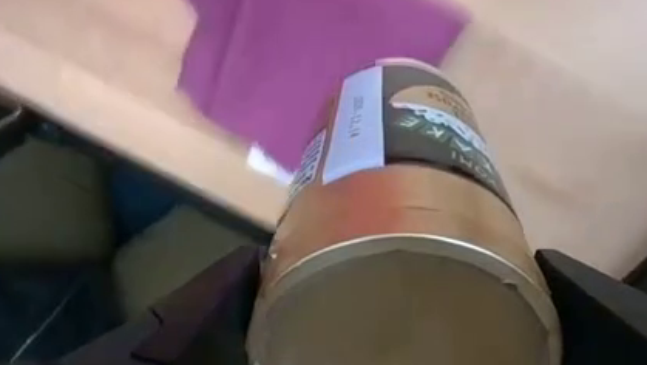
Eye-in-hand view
From the lens, pixel (x=325, y=178) is about 104 millimeters away.
The tan round jar @ (x=400, y=279) is at a depth of 86 millimeters.
Pixel (x=145, y=16) is farther from the camera than pixel (x=646, y=39) by 58 millimeters.
From where the picture was taken, pixel (x=23, y=350) is about 592 millimeters away.
As the crow flies, the tan round jar @ (x=400, y=279) to pixel (x=646, y=39) is 229 millimeters.
The camera sees pixel (x=59, y=160) at a depth of 674 millimeters.
Pixel (x=553, y=215) lies at roughly 298 millimeters from the camera.
Pixel (x=565, y=126) appears at a camera distance of 269 millimeters.
